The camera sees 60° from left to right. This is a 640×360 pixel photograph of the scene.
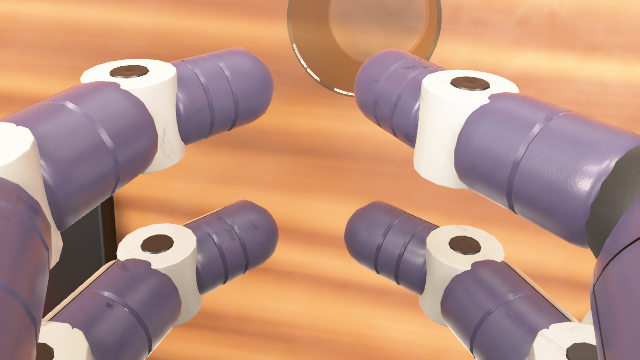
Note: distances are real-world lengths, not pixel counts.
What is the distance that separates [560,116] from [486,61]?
21.2 cm

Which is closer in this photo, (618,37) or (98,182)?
(98,182)

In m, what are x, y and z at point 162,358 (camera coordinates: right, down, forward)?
(-0.125, 0.142, 0.443)

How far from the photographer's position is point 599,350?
88mm

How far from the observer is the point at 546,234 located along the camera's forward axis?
356mm

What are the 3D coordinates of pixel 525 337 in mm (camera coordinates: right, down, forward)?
(56, 43, 152)

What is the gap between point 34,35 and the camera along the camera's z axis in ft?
1.23

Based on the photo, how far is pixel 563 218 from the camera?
0.403ft

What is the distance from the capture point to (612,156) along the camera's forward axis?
117 mm

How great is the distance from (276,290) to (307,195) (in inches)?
3.09

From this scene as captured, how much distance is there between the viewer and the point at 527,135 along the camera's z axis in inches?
5.09

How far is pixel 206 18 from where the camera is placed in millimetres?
352

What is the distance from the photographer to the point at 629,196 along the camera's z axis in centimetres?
11.0

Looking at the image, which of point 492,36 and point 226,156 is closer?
point 492,36

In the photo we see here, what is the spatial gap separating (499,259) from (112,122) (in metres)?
0.12

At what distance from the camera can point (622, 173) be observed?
0.371 feet

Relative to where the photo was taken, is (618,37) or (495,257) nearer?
(495,257)

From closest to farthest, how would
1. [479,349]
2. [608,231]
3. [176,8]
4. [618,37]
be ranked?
[608,231], [479,349], [618,37], [176,8]

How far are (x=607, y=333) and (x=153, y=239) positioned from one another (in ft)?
0.46

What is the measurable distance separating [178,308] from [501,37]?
0.24 meters

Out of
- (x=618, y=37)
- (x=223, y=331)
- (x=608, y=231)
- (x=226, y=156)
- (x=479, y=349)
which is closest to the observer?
(x=608, y=231)

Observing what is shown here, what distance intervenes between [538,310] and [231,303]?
11.50 inches

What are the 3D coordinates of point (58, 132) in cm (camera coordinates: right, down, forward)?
(-5.8, -1.1, 12.4)
